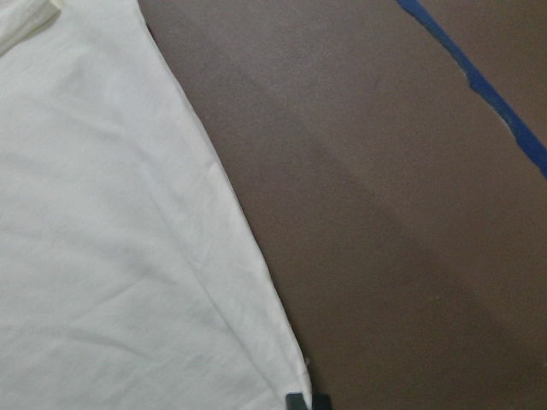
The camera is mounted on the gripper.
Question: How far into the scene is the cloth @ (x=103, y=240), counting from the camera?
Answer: 24.6cm

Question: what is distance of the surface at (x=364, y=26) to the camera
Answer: 24.3cm

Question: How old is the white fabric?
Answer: The photo can't show how old the fabric is.

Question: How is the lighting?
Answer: Dim and soft, with faint shadows.

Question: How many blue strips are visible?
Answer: There is one blue strip.

